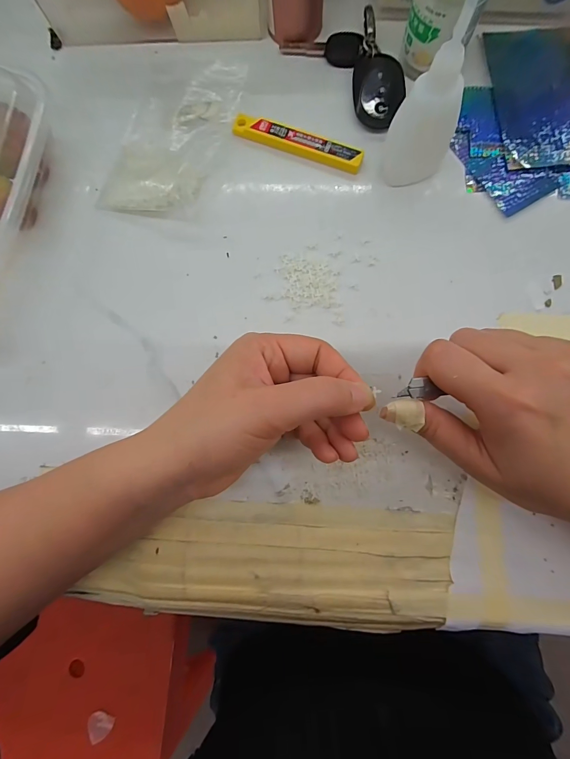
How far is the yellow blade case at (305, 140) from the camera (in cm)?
26.3
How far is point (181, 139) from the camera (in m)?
0.256
